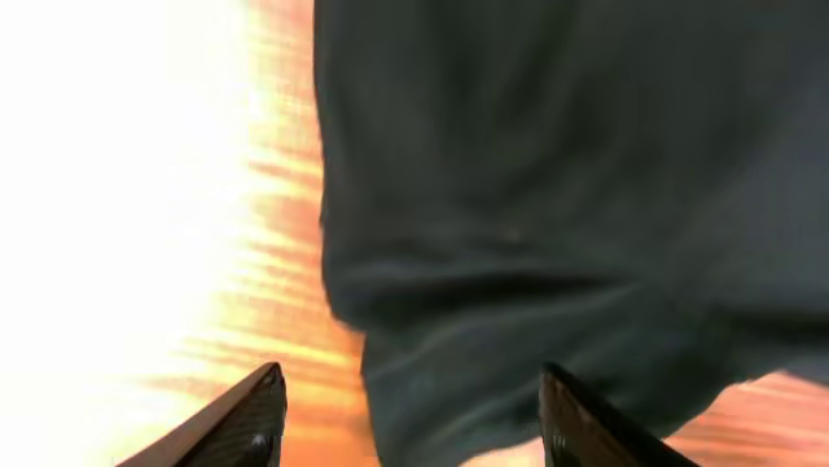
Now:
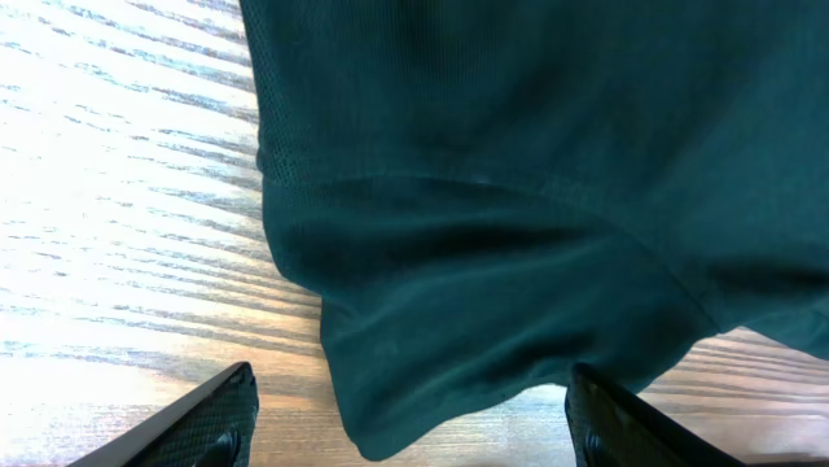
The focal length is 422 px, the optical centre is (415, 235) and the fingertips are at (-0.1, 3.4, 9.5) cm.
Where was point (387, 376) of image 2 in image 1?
[422, 409]
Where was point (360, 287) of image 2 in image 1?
[404, 328]
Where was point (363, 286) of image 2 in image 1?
[406, 327]
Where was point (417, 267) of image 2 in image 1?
[455, 312]
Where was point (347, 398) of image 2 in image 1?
[384, 433]
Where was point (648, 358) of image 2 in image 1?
[676, 403]
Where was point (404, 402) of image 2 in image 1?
[438, 435]
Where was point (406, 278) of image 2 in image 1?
[444, 321]
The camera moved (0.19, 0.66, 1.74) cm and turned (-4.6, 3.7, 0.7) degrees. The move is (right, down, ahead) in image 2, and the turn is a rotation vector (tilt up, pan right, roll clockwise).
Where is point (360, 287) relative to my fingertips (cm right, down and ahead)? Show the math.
In image 1: (404, 328)
Lens distortion: small, but the parallax is too slight for a reliable depth
Estimated depth ≈ 14.0 cm
Right of the camera = (x − centre x) × depth ÷ focal length = (360 − 415) × 14.0 ÷ 422 = -1.8 cm
Down from the camera = (y − centre y) × depth ÷ focal length = (287 − 235) × 14.0 ÷ 422 = 1.7 cm
Offset = (right, down, depth) − fingertips = (-1.8, 1.7, 14.0) − (-0.1, 3.4, 9.5) = (-1.7, -1.7, 4.5) cm
Between the fingers? no
